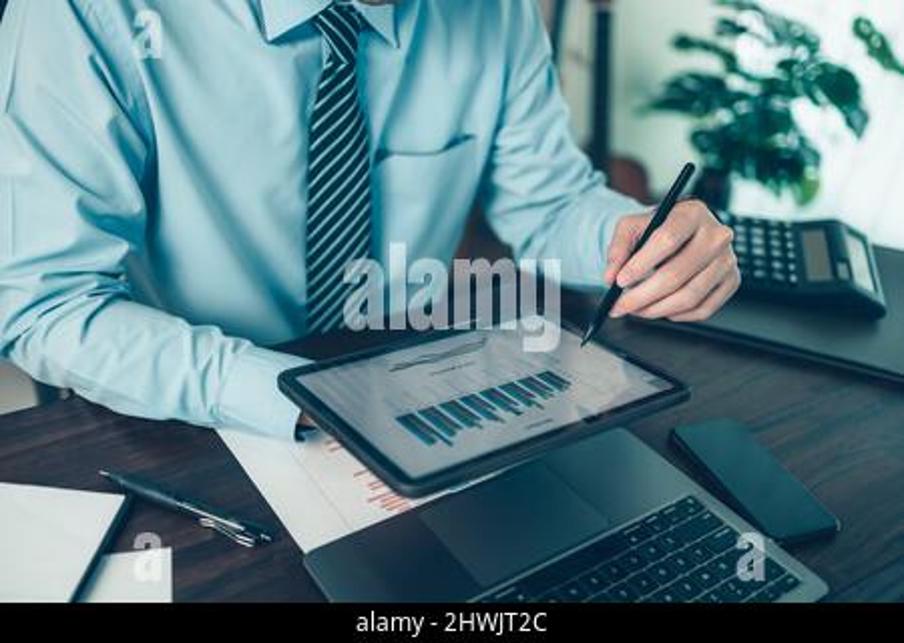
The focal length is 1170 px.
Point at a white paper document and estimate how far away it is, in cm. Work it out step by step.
Position in the image: (316, 487)
Opposite edges: (219, 435), (390, 517)
Apparent span = sqrt((390 - 219)^2 + (517 - 435)^2) = 190 px
Physical span: about 11.7 cm
Depth = focal length * physical span / apparent span = 1170 * 11.7 / 190 = 72.0 cm
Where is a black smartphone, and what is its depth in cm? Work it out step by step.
Position in the image: (754, 481)
Opposite edges: (680, 426), (822, 537)
Apparent span = sqrt((822 - 680)^2 + (537 - 426)^2) = 180 px
Physical span: about 11.4 cm
Depth = focal length * physical span / apparent span = 1170 * 11.4 / 180 = 74.1 cm
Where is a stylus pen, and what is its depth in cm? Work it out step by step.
Position in the image: (637, 248)
Opposite edges: (583, 344), (692, 163)
Apparent span = sqrt((692 - 583)^2 + (344 - 163)^2) = 211 px
Physical span: about 14.3 cm
Depth = focal length * physical span / apparent span = 1170 * 14.3 / 211 = 79.3 cm
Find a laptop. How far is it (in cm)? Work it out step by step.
Position in the image: (567, 541)
Opposite edges: (306, 557), (808, 569)
Apparent span = sqrt((808 - 306)^2 + (569 - 557)^2) = 502 px
Physical span: about 29.3 cm
Depth = focal length * physical span / apparent span = 1170 * 29.3 / 502 = 68.3 cm
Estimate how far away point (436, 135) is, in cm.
102.7
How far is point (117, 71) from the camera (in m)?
0.834
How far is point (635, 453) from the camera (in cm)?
77.2
